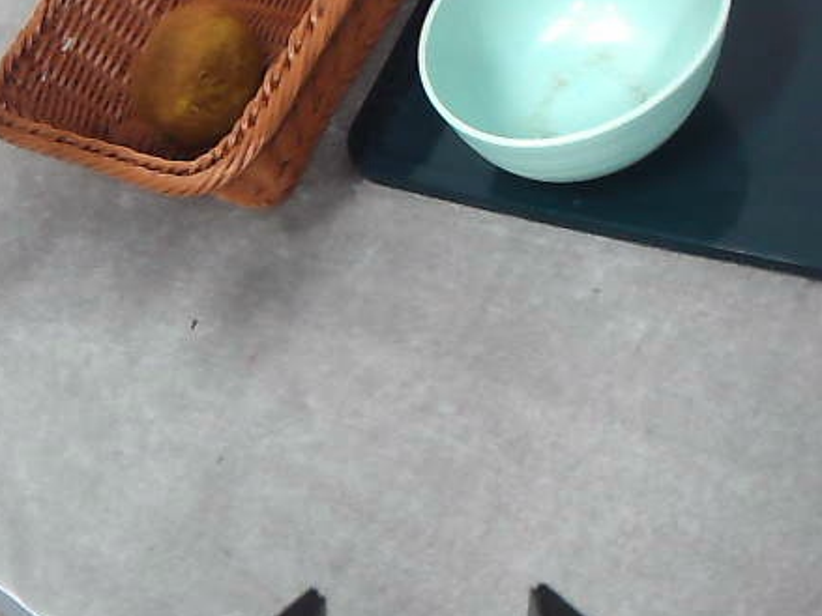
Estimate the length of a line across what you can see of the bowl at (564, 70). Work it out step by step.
Real size ≈ 11.0 cm
Edges: (420, 73), (710, 73)
Size in the image = 710 − 420 = 290 px
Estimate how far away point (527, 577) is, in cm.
31.2
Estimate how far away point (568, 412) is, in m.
0.330
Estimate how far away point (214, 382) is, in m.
0.400
